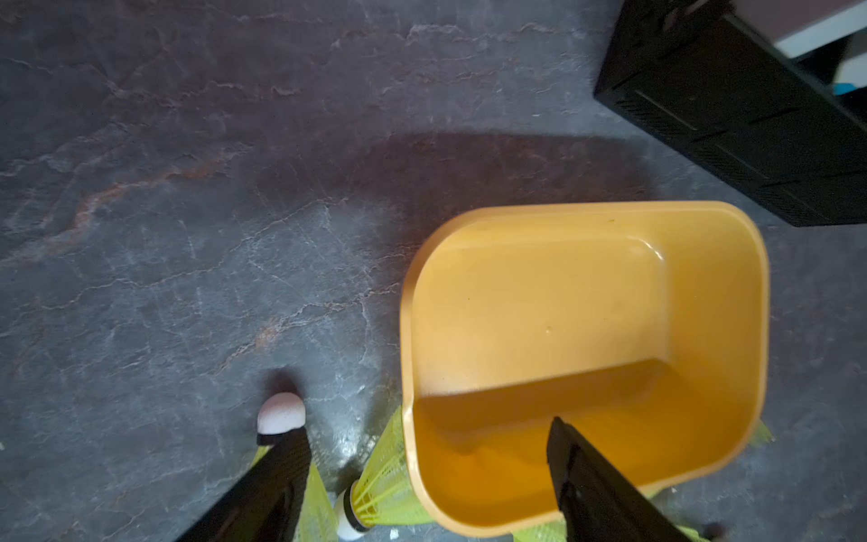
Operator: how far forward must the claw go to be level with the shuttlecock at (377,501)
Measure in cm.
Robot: About 3.8 cm
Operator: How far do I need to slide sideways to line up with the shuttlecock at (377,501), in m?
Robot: Left by 0.030 m
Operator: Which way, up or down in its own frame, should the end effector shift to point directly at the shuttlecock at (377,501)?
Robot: Down
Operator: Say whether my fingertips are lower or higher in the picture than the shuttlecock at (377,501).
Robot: Higher
